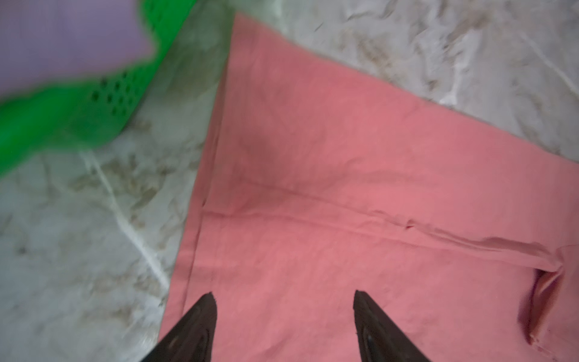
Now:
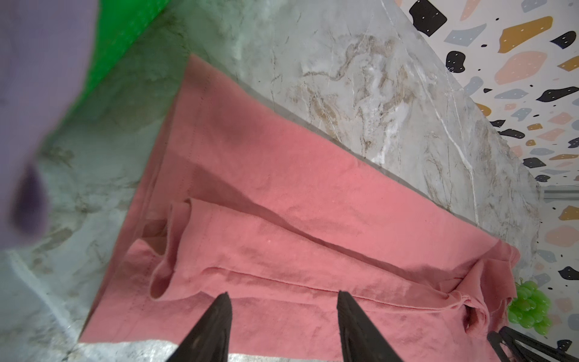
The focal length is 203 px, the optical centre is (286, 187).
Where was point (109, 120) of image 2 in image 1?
[174, 90]
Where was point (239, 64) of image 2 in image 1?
[280, 20]
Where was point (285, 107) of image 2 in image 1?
[331, 56]
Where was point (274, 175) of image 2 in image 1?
[329, 126]
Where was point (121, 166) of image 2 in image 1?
[188, 130]
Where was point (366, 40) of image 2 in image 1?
out of view
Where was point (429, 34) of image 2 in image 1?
out of view
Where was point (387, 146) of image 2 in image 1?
[458, 83]
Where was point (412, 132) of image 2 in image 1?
[489, 63]
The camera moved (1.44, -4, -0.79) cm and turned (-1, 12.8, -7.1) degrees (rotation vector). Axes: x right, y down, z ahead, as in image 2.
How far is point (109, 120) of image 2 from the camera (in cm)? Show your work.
Match in image 1: (174, 90)
Lens distortion: small, but non-square pixels can throw off triangulation
Depth by eye ≈ 13.8 cm
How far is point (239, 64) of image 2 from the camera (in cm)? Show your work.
Match in image 1: (280, 20)
Lens distortion: small, but non-square pixels can throw off triangulation
Depth by eye ≈ 17.9 cm
